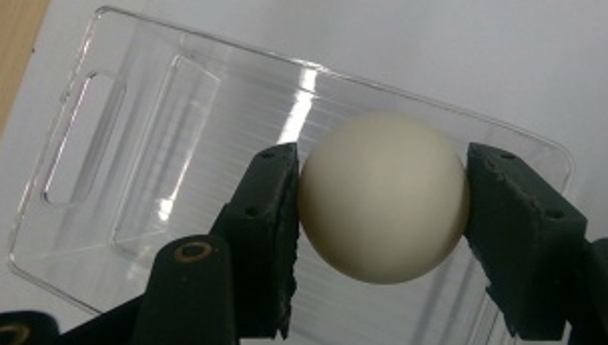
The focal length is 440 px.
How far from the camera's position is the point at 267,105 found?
30.1cm

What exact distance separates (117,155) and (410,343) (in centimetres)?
24.6

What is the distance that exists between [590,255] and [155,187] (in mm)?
304

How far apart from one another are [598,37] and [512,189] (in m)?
0.230

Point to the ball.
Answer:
[384, 199]

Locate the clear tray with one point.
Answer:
(135, 145)

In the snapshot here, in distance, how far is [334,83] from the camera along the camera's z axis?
28.8cm

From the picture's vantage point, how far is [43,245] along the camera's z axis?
0.285 metres

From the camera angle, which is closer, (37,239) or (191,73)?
(37,239)

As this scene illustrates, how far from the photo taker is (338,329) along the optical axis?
28.5 cm

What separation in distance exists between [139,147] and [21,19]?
17.4 centimetres

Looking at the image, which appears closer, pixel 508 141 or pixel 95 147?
pixel 508 141

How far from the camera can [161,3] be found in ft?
1.078

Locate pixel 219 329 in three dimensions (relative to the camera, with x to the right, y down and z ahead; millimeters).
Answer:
(-10, 19, 55)

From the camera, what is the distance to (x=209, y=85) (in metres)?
0.315

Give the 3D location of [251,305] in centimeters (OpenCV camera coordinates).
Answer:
(-0.9, 2.3, 7.8)

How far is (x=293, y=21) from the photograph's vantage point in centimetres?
29.8

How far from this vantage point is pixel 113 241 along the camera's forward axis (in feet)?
1.111

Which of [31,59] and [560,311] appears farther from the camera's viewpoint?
[31,59]
